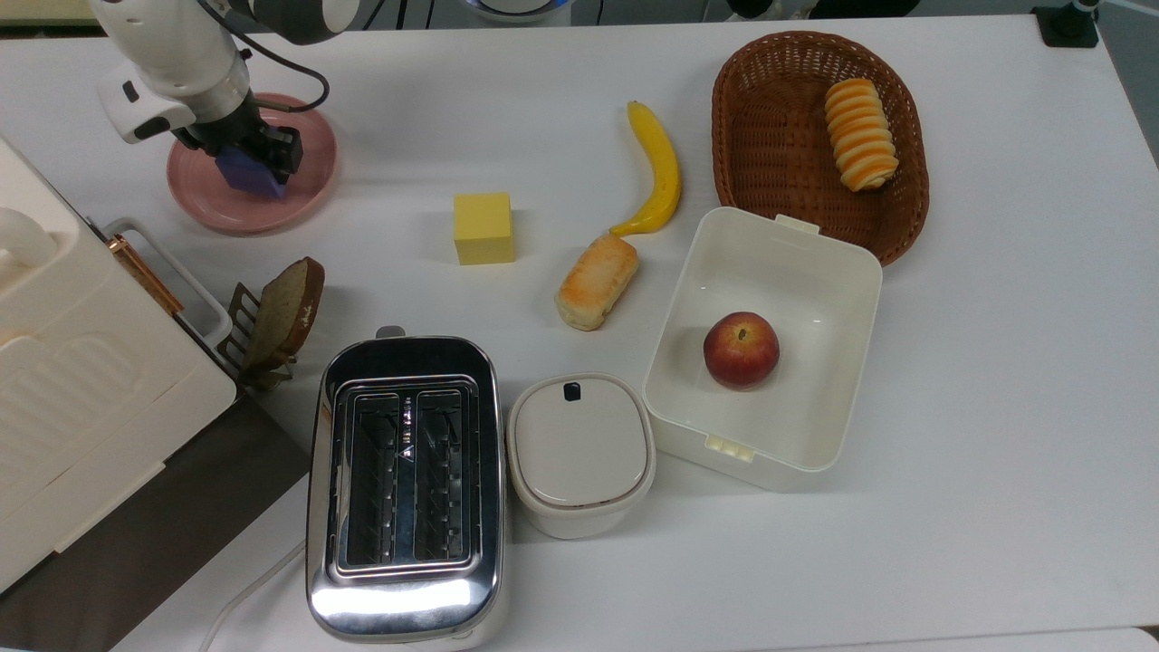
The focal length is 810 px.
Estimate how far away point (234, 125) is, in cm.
78.4
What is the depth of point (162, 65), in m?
0.663
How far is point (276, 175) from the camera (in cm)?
91.1
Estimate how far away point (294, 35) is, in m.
0.684
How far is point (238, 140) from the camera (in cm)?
80.7
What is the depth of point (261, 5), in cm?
66.6
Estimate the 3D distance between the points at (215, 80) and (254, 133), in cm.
11.5
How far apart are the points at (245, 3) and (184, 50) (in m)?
0.065
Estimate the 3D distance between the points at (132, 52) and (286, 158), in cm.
21.9
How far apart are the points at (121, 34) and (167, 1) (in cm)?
4.9
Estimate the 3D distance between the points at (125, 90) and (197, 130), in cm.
7.2
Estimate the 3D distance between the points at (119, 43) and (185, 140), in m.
0.236
